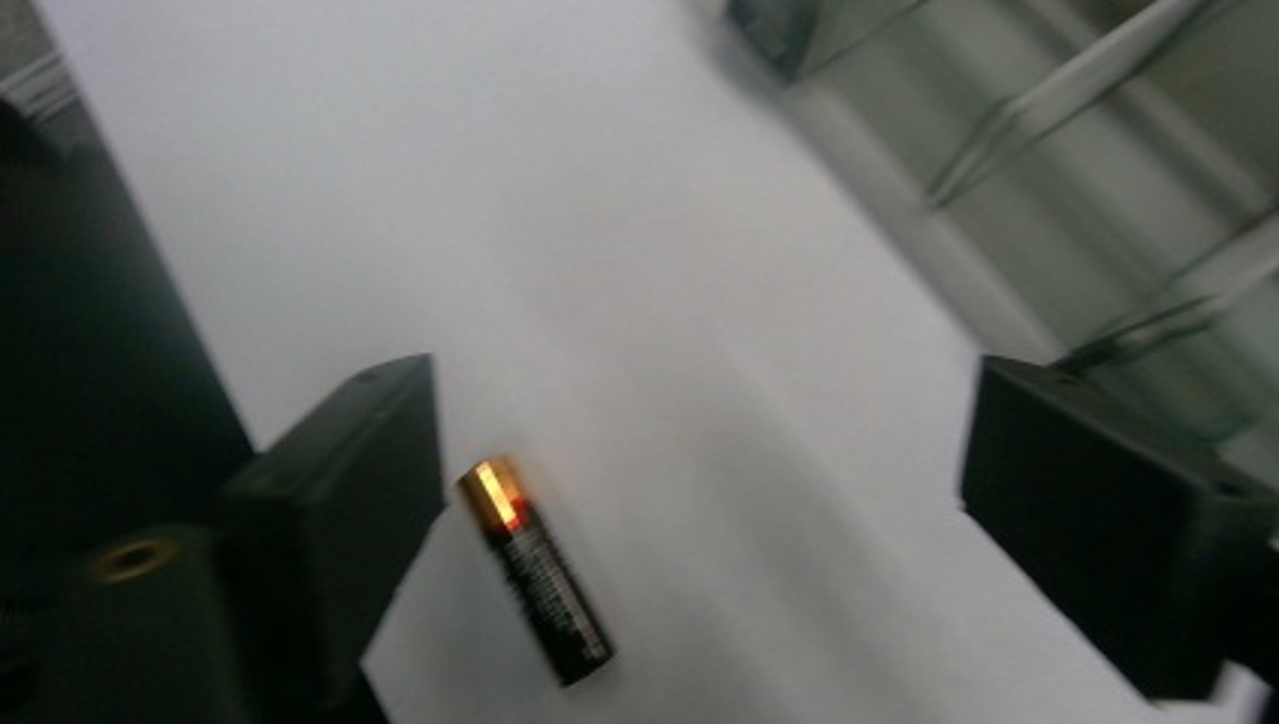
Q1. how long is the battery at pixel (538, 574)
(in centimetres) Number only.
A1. 5.0

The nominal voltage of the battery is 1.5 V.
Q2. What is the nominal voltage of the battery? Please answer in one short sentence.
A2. The nominal voltage of the battery is 1.5 V.

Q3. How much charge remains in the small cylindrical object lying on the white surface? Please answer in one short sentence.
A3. The remaining charge cannot be determined from the photo.

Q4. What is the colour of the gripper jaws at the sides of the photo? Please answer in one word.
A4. Black

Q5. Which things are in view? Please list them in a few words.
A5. A battery, a white table, gripper jaws and a clear structure with pale bars.

